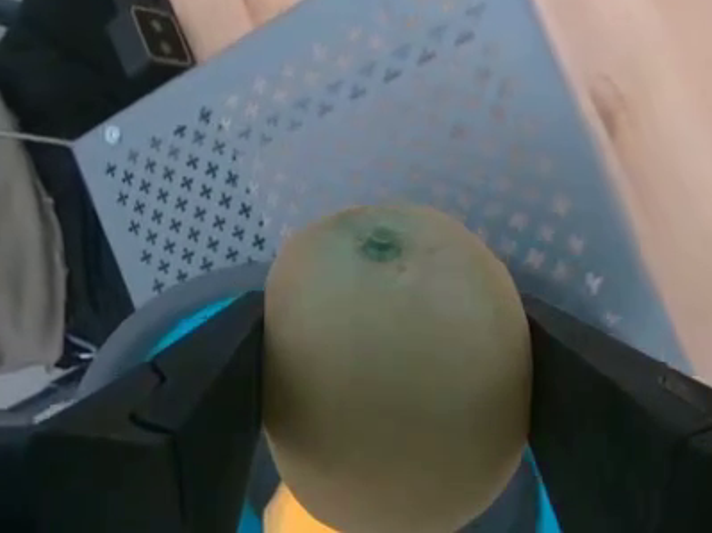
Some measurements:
The Euclidean distance from the gripper fingertips to the yellow oblong fruit @ (398, 352) is 1.1 inches.
